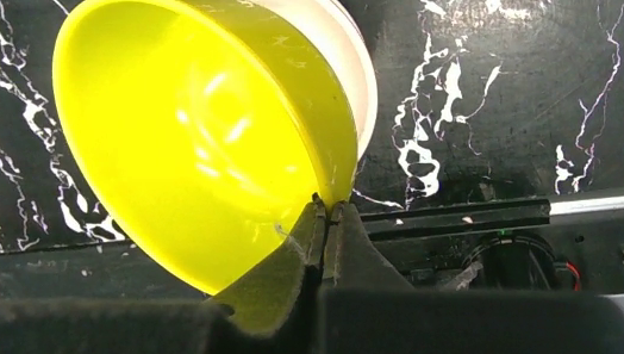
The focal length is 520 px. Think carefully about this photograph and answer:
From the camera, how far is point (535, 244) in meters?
0.331

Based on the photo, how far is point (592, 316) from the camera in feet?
0.105

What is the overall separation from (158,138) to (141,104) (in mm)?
16

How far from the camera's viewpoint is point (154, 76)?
0.652 feet

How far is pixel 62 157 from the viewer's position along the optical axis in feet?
1.199

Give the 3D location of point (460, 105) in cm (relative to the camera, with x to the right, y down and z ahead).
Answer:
(9.2, -4.4, 31.0)

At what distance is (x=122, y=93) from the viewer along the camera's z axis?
0.647 ft

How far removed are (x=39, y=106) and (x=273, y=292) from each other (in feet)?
1.050

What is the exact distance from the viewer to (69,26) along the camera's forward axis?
0.164m

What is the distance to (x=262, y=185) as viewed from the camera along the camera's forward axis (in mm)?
215

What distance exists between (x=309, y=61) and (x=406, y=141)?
19.4cm

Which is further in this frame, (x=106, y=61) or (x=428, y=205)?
(x=428, y=205)

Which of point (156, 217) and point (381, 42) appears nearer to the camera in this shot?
point (156, 217)

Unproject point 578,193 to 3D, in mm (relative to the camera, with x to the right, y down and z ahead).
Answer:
(178, 11, 332)

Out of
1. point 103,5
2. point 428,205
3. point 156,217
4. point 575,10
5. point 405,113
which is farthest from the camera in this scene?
point 428,205

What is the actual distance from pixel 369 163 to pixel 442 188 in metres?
0.052

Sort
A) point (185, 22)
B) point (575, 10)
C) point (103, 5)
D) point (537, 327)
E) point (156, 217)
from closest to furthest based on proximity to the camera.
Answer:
1. point (537, 327)
2. point (103, 5)
3. point (185, 22)
4. point (156, 217)
5. point (575, 10)

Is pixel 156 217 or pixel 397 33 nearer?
pixel 156 217

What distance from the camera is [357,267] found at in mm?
94

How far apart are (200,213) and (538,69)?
210mm

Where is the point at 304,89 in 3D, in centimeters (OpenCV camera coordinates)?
(-0.2, -2.3, 13.8)

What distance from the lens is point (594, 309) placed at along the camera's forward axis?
3.3 centimetres

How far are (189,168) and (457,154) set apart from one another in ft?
0.595
